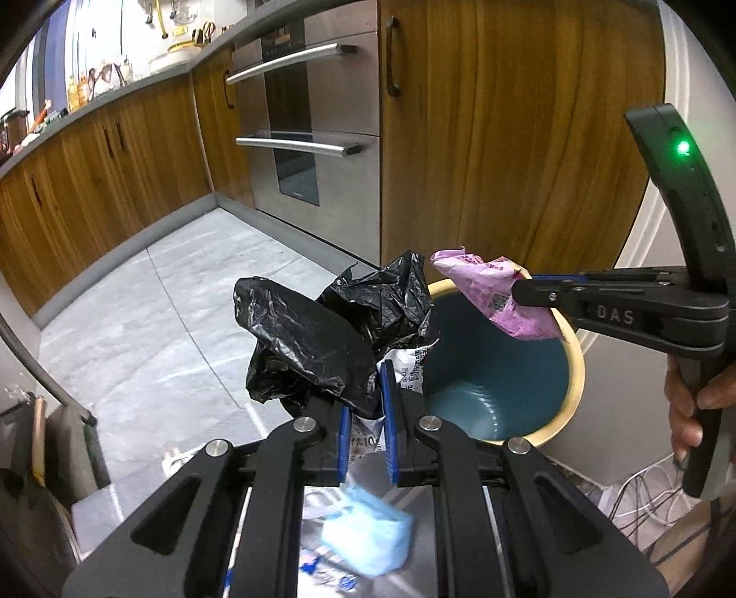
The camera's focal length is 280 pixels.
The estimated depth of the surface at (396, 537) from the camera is 17 centimetres.
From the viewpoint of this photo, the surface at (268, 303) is 11 centimetres away.
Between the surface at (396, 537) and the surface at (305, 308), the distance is 20 centimetres.
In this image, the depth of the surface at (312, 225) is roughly 78 centimetres.
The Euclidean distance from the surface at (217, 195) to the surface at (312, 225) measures 81 centimetres.
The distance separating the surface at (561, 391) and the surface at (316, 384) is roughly 33 centimetres.
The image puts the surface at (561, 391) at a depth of 28 centimetres.
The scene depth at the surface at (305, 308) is 11 centimetres.
